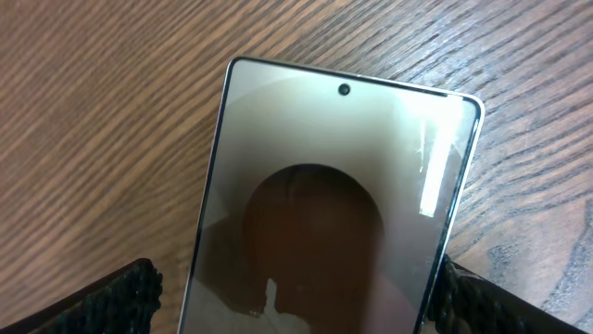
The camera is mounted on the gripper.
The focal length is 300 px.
- Would a move to the left bring the gripper in line with the phone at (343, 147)? (Y/N)
- N.
- From the fingertips, how far forward (along the gripper axis) is the phone in cm?
- About 1.4 cm.
- Up or down relative to the camera picture to get the arm pointing at the phone?
- Up.
